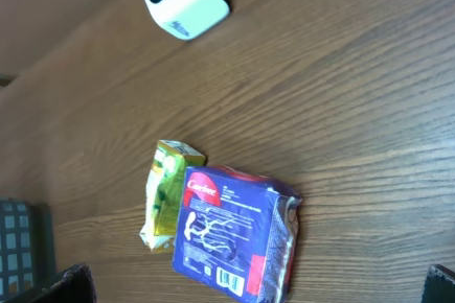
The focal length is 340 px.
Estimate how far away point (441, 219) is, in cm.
27.8
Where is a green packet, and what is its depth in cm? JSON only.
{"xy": [177, 156], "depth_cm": 40.6}
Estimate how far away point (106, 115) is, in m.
0.580
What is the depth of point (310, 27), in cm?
36.2
